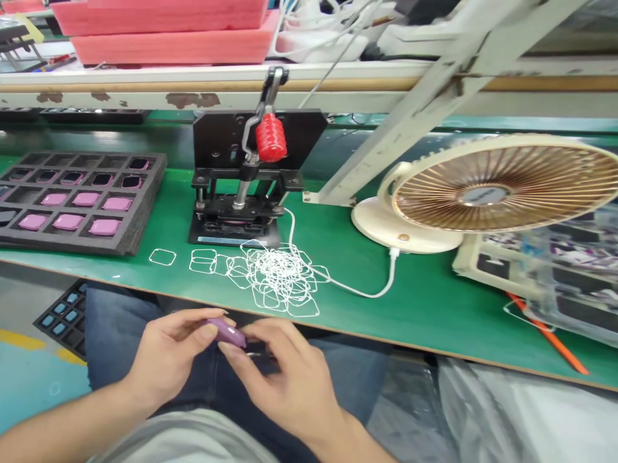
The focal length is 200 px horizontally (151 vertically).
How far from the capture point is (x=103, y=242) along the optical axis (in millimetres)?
205

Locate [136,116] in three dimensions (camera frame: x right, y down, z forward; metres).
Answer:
(-0.515, -0.531, 0.513)

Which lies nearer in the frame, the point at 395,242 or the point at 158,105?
the point at 158,105

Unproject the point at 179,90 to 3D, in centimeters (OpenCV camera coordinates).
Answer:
(-16.0, -27.4, 24.6)

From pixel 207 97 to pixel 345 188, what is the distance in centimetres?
31.2

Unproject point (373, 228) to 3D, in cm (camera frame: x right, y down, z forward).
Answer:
(9.8, -0.7, 48.1)

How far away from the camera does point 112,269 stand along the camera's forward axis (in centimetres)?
24.9

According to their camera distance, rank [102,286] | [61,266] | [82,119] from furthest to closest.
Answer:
[82,119] > [102,286] > [61,266]

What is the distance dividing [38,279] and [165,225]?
119.2 cm

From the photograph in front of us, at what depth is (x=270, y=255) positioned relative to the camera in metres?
0.379

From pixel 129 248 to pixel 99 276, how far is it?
8.7 cm

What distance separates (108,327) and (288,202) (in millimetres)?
525

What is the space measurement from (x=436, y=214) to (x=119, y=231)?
46.7 centimetres

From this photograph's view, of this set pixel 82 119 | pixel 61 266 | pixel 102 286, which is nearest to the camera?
pixel 61 266

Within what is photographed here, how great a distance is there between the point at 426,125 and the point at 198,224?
0.338 meters

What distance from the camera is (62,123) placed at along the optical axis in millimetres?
443

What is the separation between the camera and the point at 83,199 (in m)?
0.231

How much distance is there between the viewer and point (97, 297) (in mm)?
319

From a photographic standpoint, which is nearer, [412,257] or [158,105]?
[158,105]

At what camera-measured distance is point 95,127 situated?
509 millimetres

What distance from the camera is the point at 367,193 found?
53.3 cm

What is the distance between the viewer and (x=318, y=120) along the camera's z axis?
0.263 meters
